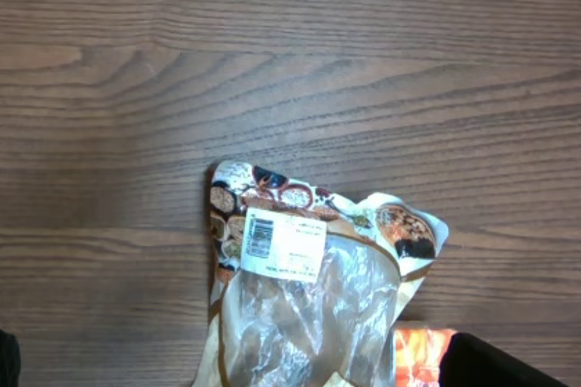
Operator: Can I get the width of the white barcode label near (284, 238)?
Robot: 4.8 cm
